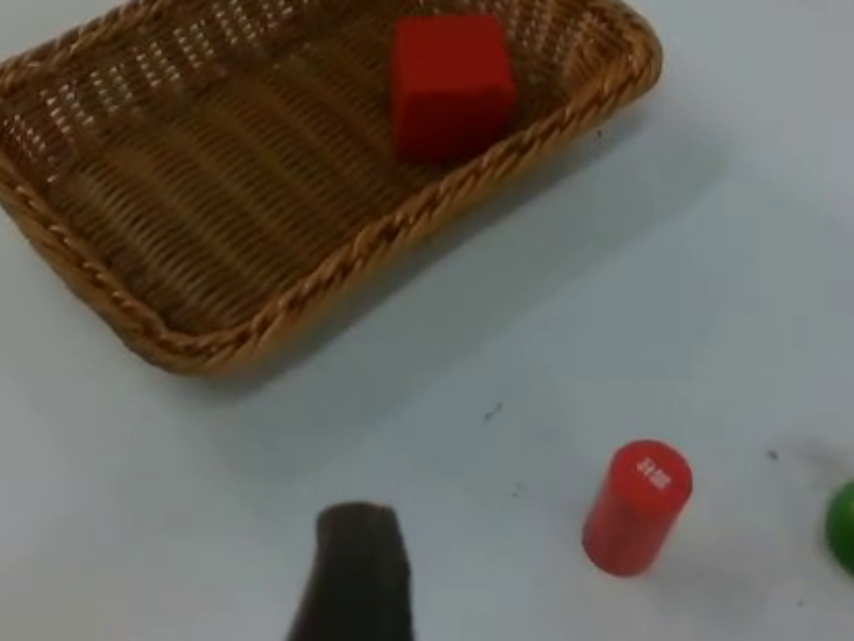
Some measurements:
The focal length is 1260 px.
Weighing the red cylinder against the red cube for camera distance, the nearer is the red cylinder.
